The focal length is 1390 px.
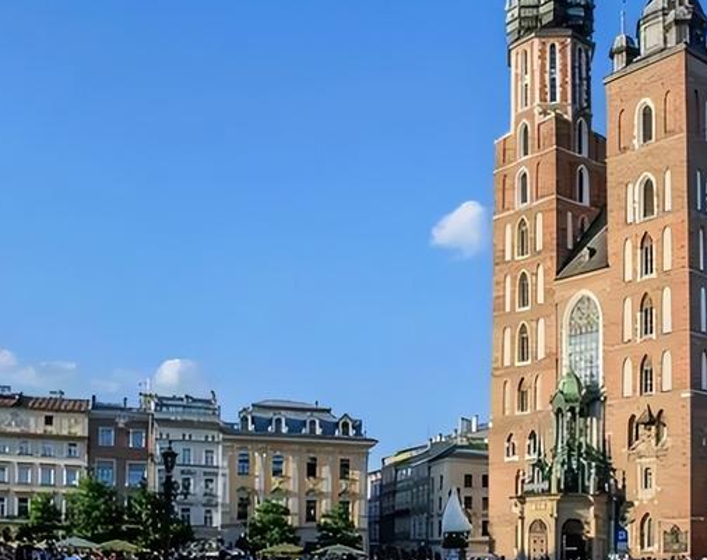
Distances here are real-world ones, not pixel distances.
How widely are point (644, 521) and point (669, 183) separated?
18234mm

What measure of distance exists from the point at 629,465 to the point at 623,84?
71.2 ft

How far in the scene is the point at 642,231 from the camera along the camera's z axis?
77438 mm

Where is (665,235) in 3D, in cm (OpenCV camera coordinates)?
(1690, -242, 7564)

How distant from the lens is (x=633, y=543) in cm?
7355

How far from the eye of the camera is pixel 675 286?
244 feet

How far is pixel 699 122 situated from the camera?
7689cm

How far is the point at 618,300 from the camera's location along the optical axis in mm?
78252

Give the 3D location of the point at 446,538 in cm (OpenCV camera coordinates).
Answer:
(489, 1359, 7343)

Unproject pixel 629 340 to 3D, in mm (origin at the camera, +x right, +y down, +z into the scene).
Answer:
(15229, 3316, 77140)

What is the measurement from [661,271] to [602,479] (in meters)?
11.7

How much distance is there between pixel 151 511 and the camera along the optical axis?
260ft

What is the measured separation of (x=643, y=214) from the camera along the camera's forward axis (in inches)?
3054

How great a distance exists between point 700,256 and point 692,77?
32.8 ft

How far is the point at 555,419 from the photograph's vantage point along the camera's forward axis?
79051mm

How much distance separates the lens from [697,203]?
75.7 meters

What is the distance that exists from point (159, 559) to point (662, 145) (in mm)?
45752

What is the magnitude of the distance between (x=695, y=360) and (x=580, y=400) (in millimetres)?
7839
